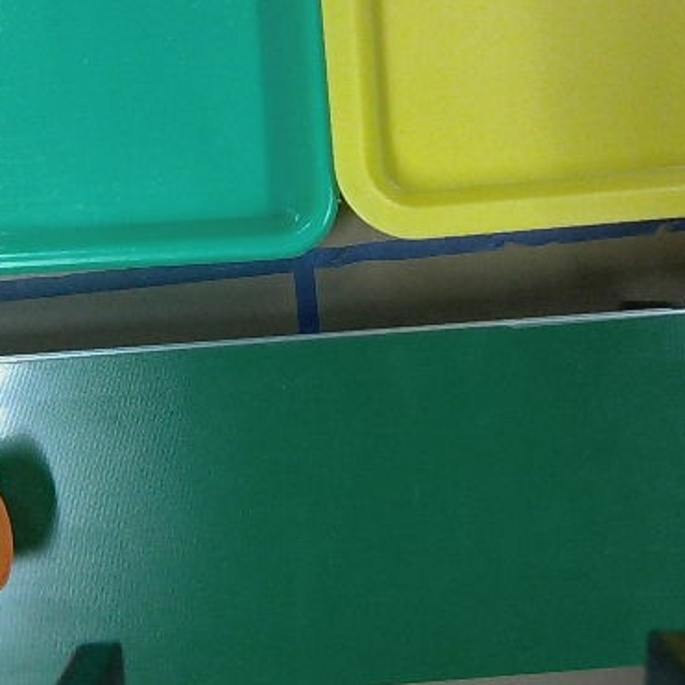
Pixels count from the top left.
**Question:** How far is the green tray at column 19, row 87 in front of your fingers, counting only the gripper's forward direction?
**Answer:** 10.2 in along the approach axis.

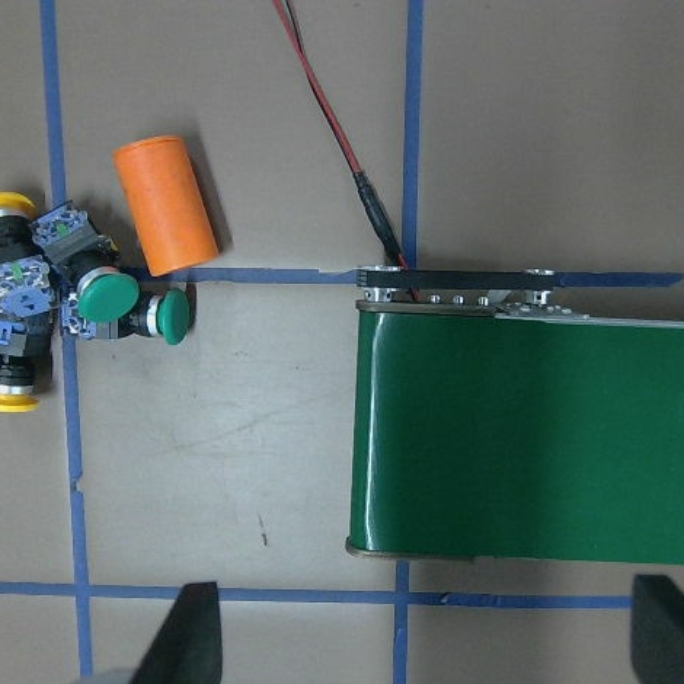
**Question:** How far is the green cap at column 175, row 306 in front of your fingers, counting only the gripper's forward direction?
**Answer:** 11.9 in along the approach axis.

